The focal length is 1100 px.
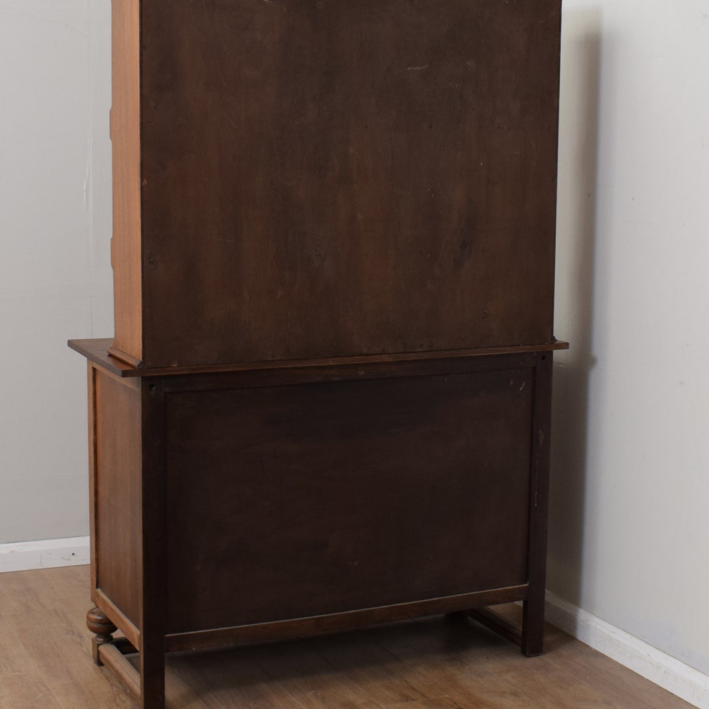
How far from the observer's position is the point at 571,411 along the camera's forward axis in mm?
2982

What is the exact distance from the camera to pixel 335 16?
7.87ft

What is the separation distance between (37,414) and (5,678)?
986 mm

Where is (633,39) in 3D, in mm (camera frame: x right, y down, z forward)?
(684, -773, 2681)

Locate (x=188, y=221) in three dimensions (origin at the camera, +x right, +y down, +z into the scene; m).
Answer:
(-0.36, -0.28, 2.33)

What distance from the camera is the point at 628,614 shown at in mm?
2798

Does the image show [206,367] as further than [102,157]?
No

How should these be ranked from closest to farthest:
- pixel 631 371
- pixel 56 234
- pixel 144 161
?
1. pixel 144 161
2. pixel 631 371
3. pixel 56 234

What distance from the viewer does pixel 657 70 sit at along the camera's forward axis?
2.61 metres

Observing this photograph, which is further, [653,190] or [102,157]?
[102,157]

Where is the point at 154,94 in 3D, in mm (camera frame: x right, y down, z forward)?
(-416, -543, 2263)

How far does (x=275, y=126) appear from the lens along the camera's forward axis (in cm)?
238

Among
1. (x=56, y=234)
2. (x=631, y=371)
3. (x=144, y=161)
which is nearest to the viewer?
(x=144, y=161)

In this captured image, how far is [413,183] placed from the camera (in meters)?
2.54

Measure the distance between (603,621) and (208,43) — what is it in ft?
5.79

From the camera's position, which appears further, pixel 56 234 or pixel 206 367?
pixel 56 234

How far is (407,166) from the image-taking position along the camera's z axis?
2.53 meters

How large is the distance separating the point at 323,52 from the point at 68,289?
1390 mm

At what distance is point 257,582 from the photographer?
253 cm

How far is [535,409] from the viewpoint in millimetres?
2781

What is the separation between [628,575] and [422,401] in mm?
708

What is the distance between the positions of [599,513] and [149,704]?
124cm

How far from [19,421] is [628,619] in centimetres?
191
